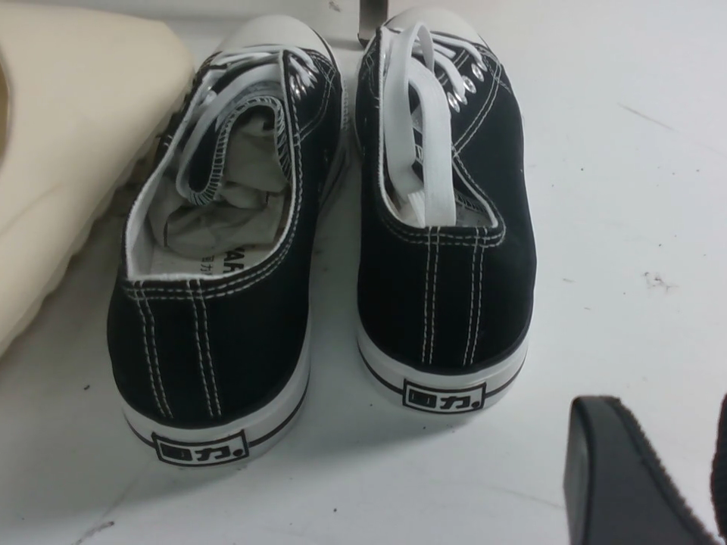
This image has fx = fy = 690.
[request] Which is closer: pixel x=217, y=396, pixel x=357, y=344?
[reply] pixel x=217, y=396
[request] So how far is pixel x=88, y=120 from pixel x=639, y=119? Use meters.
[reply] 0.301 metres
[request] For pixel x=426, y=235 and pixel x=639, y=119, whose distance to the camera is larger?
[reply] pixel x=639, y=119
[request] From where this photo was taken, how far away is pixel x=88, y=120? Use meters.
[reply] 0.270 metres
[request] camera to pixel x=14, y=161 distance pls
Use meters.
[reply] 0.248 metres
[request] what is distance of pixel x=430, y=117 to the camera
Use meters.
[reply] 0.250 metres
